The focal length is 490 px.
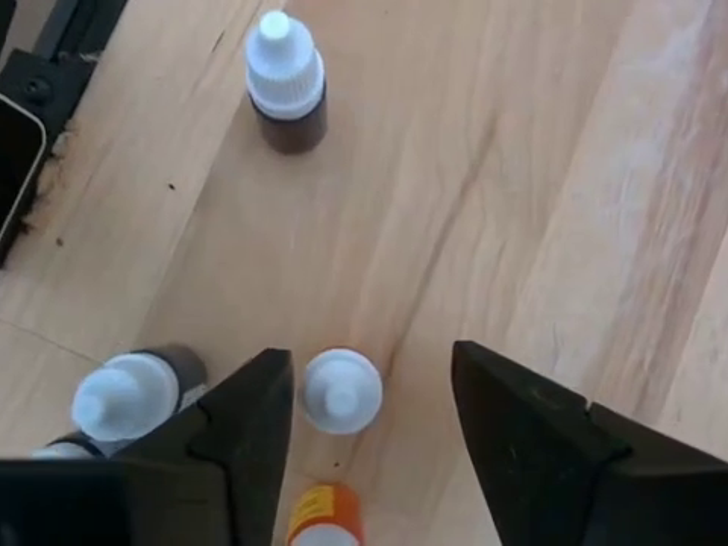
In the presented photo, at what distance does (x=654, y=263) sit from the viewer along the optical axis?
13.9 cm

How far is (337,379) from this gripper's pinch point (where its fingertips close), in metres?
0.022

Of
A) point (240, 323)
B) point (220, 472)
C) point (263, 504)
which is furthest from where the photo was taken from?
point (240, 323)

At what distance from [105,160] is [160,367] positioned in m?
0.069

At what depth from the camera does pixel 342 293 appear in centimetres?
13.4

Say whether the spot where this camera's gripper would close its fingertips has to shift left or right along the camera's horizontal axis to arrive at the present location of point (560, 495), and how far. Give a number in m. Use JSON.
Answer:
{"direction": "right", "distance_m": 0.024}

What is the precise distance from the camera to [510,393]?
0.266 feet

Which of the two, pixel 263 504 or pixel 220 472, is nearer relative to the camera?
pixel 220 472

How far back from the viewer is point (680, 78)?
0.475 feet

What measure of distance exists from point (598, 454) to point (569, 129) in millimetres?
105

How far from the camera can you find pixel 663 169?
14.2 cm

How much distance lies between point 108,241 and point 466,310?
0.101 metres

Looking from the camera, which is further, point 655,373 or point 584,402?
point 655,373

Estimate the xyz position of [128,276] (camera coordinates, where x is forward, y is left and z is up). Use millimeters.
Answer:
(131, 66, -1)

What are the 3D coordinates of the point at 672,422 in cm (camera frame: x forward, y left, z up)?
(13.5, -8.2, -4.0)

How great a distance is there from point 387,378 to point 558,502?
0.220ft

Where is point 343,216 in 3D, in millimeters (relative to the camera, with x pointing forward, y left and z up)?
(136, 6, 16)

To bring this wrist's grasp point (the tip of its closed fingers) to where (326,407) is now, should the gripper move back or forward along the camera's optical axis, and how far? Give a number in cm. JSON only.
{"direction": "back", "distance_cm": 2.1}

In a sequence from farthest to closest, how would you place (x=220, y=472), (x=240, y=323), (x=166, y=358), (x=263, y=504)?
(x=240, y=323) > (x=166, y=358) > (x=263, y=504) > (x=220, y=472)

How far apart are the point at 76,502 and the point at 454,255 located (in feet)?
0.374

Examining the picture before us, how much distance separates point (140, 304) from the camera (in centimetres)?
13.0

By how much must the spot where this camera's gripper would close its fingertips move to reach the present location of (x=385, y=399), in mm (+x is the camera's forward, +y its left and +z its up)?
(22, -4, -15)

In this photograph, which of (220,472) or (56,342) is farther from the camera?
(56,342)

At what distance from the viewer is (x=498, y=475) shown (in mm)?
87

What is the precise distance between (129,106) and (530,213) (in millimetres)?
117

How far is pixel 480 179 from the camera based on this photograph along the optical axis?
0.139 m

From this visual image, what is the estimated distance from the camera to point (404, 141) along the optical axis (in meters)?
0.139
